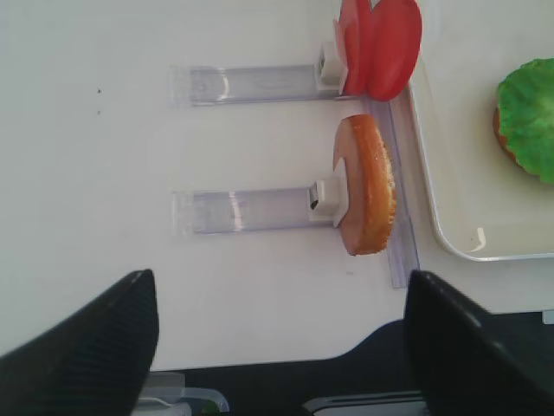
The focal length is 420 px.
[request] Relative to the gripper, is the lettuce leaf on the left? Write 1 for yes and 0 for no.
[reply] 0
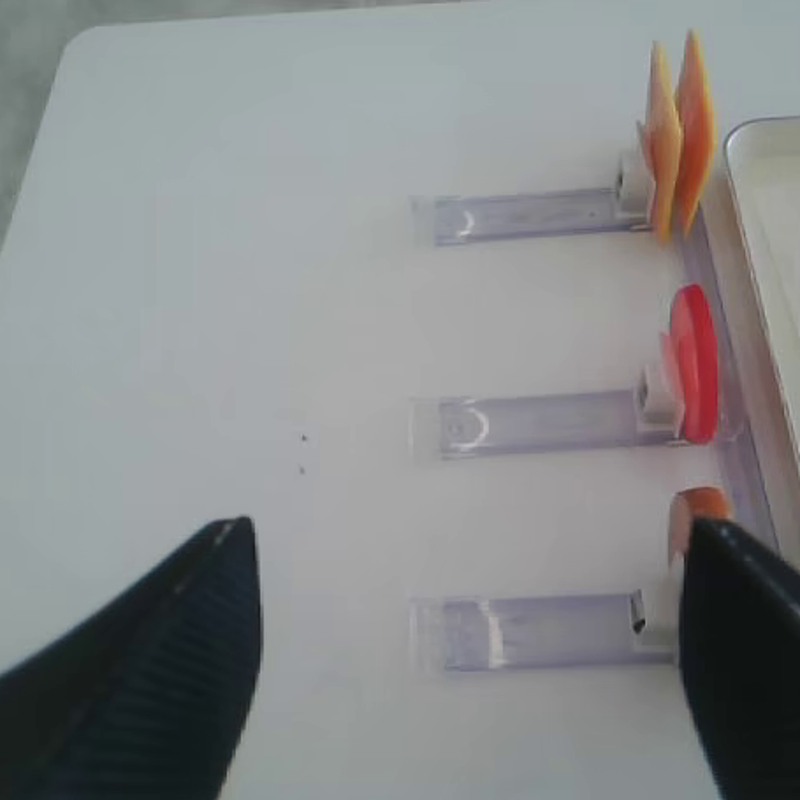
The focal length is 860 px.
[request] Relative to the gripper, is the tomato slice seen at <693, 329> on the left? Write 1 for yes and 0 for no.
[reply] 0
